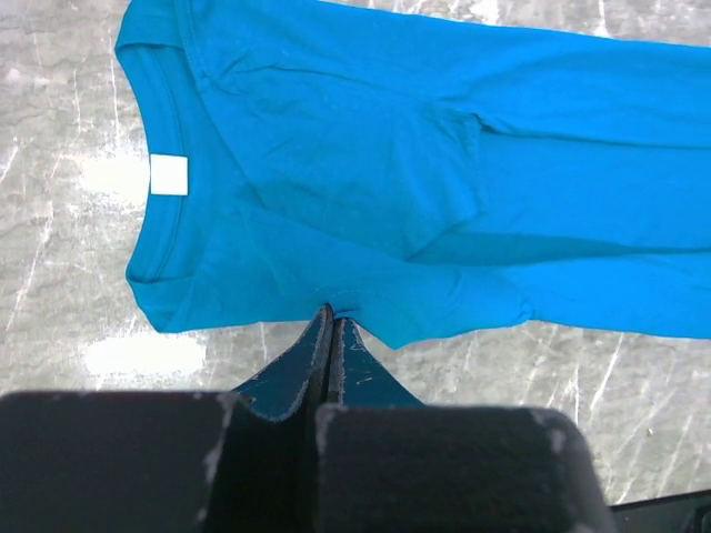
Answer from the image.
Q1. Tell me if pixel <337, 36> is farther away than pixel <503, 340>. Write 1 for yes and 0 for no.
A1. 0

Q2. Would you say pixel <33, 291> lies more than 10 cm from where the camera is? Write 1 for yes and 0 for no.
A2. 1

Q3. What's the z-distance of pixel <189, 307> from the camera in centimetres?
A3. 30.5 cm

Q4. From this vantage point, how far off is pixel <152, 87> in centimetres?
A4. 28.9 cm

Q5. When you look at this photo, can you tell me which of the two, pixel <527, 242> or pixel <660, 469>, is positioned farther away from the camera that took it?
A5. pixel <660, 469>

